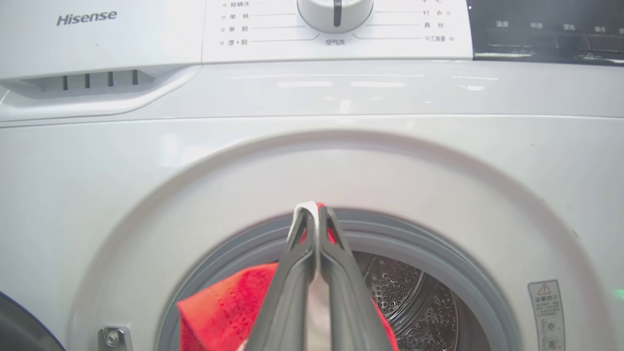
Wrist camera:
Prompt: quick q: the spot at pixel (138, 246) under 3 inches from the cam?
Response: No.

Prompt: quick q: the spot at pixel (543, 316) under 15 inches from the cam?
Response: Yes.

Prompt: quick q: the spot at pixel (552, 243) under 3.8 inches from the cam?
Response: No.

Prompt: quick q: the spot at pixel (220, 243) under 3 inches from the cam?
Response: No.

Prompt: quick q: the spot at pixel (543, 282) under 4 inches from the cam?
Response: No.

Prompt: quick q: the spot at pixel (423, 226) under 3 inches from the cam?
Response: No.

